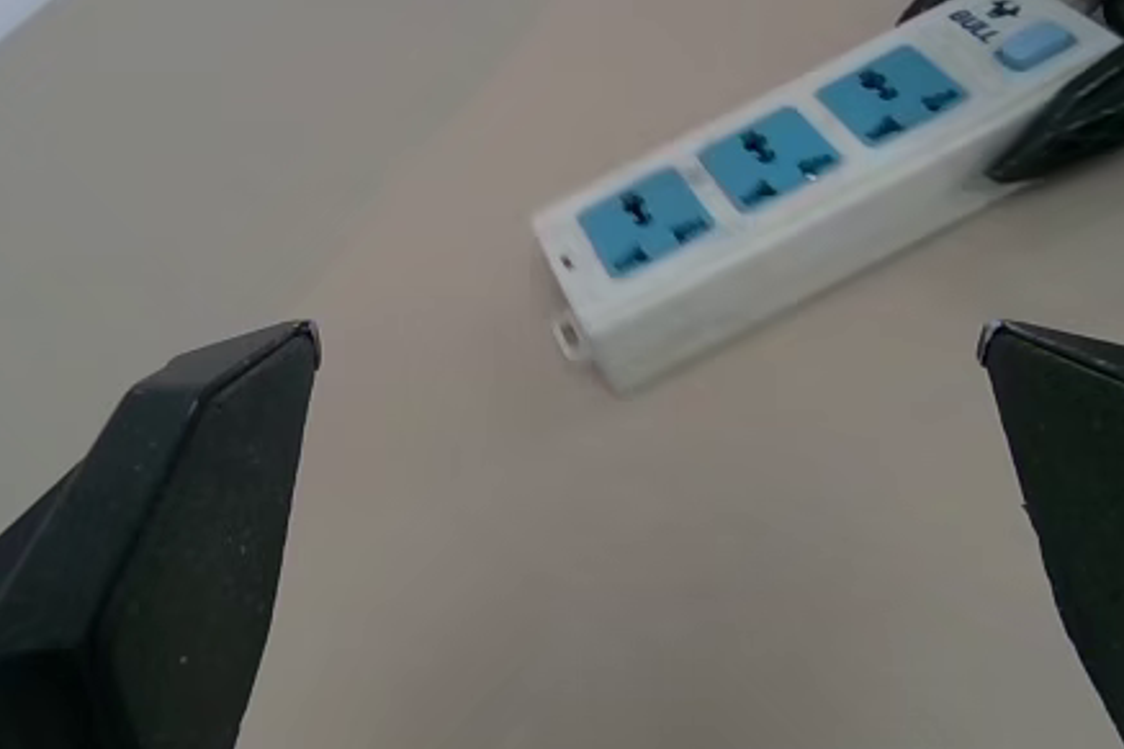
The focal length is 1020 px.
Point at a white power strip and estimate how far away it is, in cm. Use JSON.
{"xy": [747, 214], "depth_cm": 28.5}
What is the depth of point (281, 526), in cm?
9.2
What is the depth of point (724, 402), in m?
0.289
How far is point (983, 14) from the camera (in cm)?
30.2
